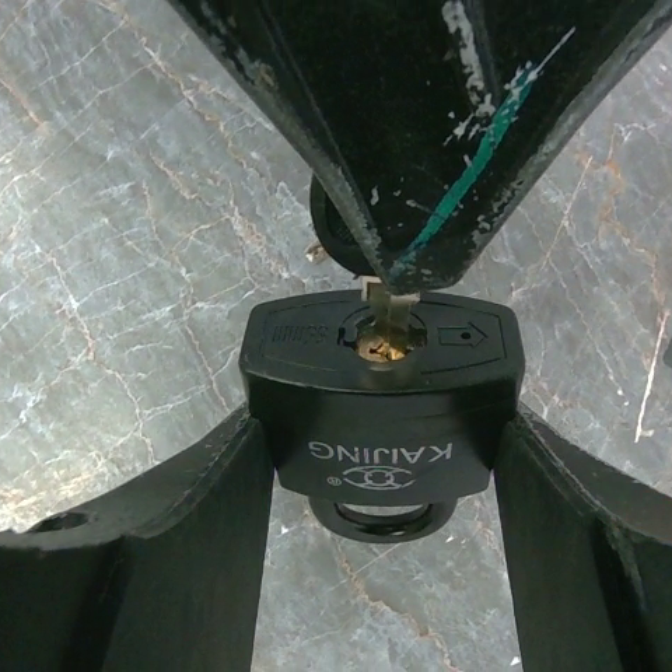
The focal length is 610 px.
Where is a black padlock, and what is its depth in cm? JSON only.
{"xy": [381, 423], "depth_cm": 12.1}
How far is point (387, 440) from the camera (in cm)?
12.4
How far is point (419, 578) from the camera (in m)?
0.268
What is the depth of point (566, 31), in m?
0.065
